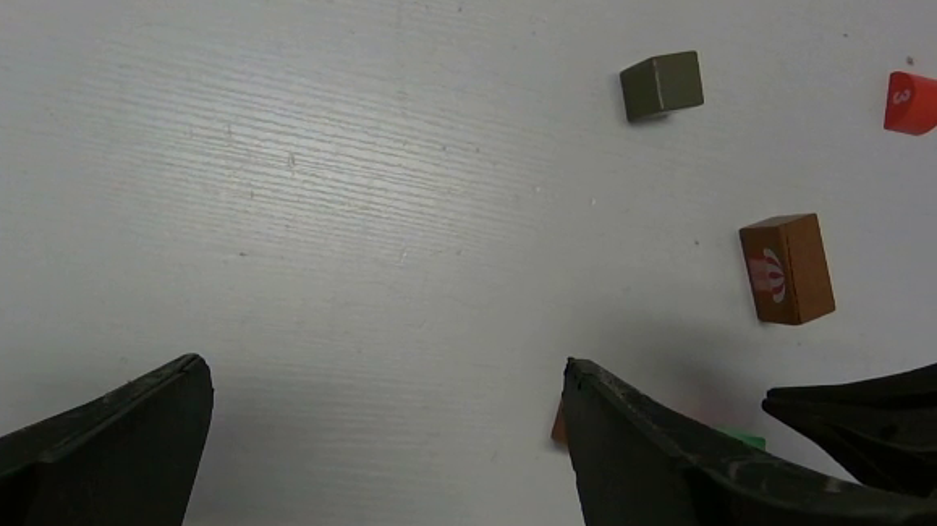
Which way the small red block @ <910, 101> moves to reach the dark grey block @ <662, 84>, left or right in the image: left.
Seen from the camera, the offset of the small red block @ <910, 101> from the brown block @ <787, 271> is 9.9 cm to the right, 10.8 cm up and 3.5 cm forward.
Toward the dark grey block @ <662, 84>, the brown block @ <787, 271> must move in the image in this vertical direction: up.
